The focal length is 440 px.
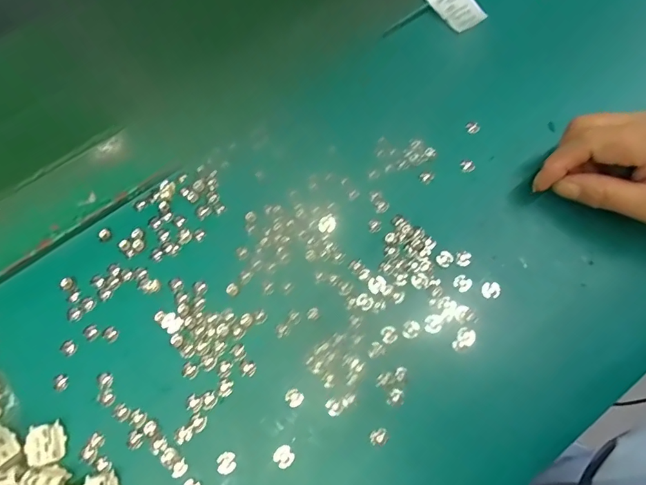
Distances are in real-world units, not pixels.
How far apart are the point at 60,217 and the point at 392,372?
25.4 cm

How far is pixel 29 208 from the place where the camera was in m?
0.319

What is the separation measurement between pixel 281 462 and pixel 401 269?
143mm

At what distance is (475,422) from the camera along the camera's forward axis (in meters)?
0.266

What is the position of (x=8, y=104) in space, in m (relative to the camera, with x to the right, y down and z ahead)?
(-0.341, -0.149, 0.476)

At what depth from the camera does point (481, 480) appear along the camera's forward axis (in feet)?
0.840

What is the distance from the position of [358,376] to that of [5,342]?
0.231 metres

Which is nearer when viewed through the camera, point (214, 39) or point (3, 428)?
point (3, 428)

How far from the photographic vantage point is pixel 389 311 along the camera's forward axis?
0.949ft

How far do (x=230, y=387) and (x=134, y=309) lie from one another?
0.085 meters

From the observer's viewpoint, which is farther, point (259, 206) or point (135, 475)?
point (259, 206)

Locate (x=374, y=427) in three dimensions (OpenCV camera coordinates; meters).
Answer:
(0.031, 0.113, 0.268)

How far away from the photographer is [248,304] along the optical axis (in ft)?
0.967

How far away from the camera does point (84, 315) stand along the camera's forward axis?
29.5cm

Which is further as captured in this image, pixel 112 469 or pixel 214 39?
pixel 214 39

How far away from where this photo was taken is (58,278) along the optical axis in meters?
0.301

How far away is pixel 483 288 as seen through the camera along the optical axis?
295 mm

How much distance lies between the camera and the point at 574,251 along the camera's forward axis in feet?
0.985

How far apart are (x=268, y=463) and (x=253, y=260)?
0.128 meters

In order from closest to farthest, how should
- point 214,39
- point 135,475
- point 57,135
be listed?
point 135,475 → point 57,135 → point 214,39

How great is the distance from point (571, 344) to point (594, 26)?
0.360m

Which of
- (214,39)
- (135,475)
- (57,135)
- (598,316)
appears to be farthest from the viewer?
(214,39)

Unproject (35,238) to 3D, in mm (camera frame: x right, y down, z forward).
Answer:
(-202, -3, 307)
